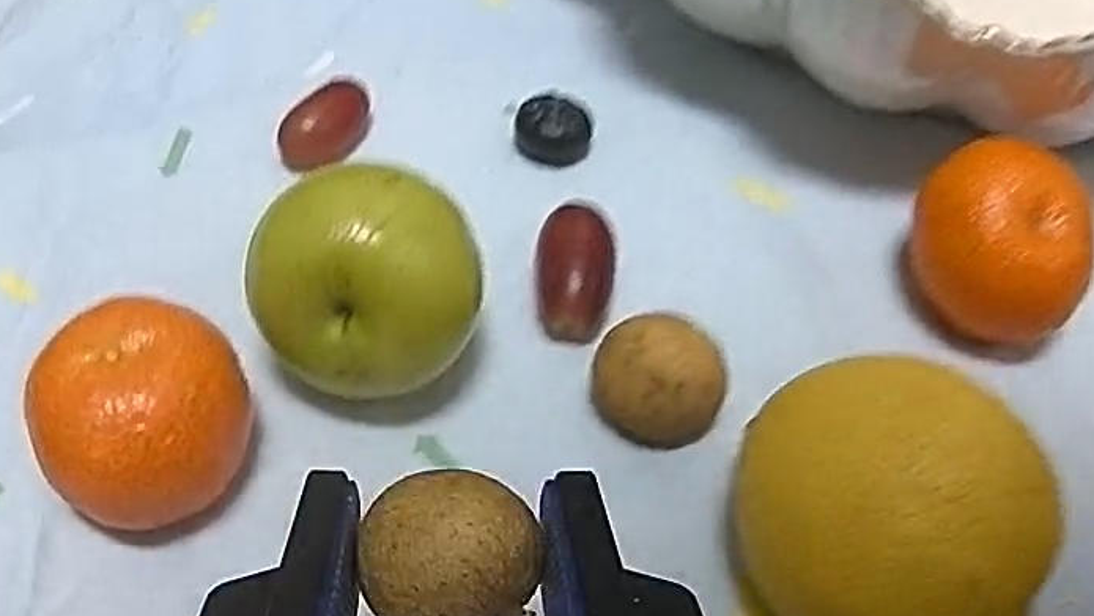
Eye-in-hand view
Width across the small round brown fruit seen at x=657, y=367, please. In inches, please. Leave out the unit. 1.1
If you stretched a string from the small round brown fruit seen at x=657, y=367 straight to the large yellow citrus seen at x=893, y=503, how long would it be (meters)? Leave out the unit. 0.061
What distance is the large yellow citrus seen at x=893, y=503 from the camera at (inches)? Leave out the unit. 5.1
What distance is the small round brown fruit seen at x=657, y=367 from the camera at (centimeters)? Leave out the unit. 18.4
